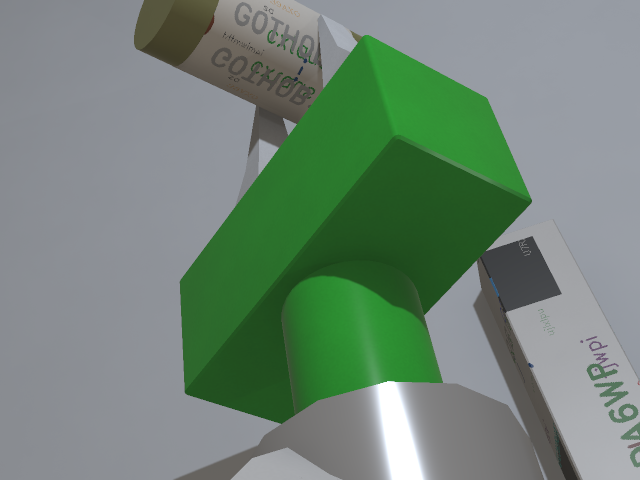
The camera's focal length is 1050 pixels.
farther from camera: the point at <213, 297> or the point at <153, 447>?
=> point at <153, 447>
I need the actual distance from the point at <452, 445> to the point at <153, 447>, not the on-screen one. [millimeters] Digits only.
=> 351
Which is nearer to us in this shot, the point at <493, 282> or the point at <378, 421>?
=> point at <378, 421>
What is the depth value of the point at <98, 191>? [millimeters] Digits only.
=> 700
How far away from the viewer does the point at <544, 90> sit? [millimeters] Digits only.
=> 669
What distance is the point at <452, 445> from the camera at? [millimeters] Digits only.
=> 235
Determine the distance from the point at <378, 421> to the point at <493, 282>. [millimeters] Digits only.
=> 302
